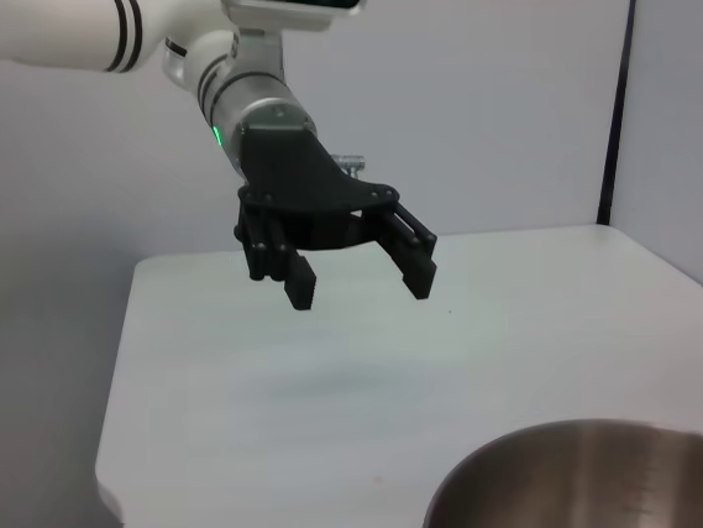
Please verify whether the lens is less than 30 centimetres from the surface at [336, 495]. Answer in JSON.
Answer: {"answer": false}
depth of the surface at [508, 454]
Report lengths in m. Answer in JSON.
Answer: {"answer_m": 0.401}
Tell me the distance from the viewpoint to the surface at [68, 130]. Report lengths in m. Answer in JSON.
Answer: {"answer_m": 0.803}
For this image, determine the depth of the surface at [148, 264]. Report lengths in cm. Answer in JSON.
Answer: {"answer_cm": 85.6}
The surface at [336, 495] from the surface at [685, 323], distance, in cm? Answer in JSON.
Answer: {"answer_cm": 41.4}
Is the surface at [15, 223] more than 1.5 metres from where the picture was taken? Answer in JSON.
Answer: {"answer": false}
